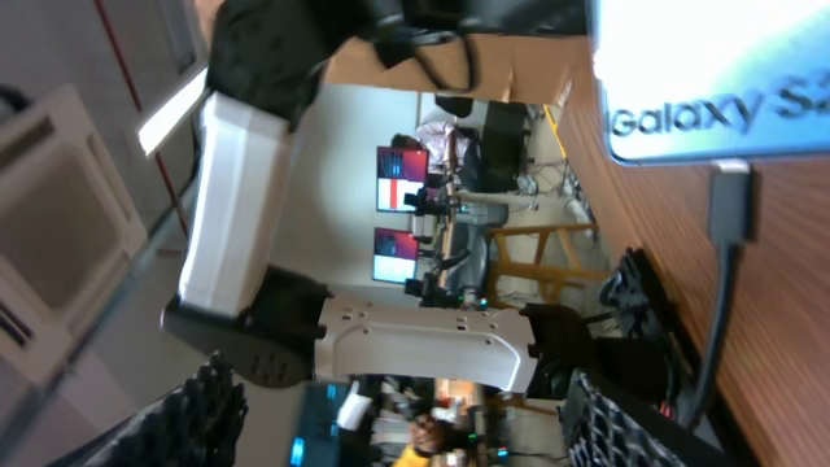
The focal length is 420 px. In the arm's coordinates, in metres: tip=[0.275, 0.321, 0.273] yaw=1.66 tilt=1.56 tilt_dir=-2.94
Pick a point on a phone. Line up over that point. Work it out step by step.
Phone: at (713, 65)
Spot straight below the gripper: right of the picture
Error right in the picture ≈ 0.069 m, after correcting for the viewing angle (in raw pixels, the point is left of the landing spot)
Error up in the picture ≈ 0.059 m
Picture right, in the arm's axes = (cos(yaw), sin(yaw)) = (cos(1.66), sin(1.66)) = (-0.089, 0.996)
Picture up, in the arm's axes = (-sin(yaw), cos(yaw)) = (-0.996, -0.089)
Move = error right × picture right + error up × picture up = 0.069 × (-0.089, 0.996) + 0.059 × (-0.996, -0.089) = (-0.065, 0.063) m
New position = tip + move = (0.275, 0.321) + (-0.065, 0.063) = (0.210, 0.384) m
Distance to move = √((-0.065)² + 0.063²) = 0.091 m
Lined up before the move (within 0.02 m)? 0.091 ≥ 0.02, so no
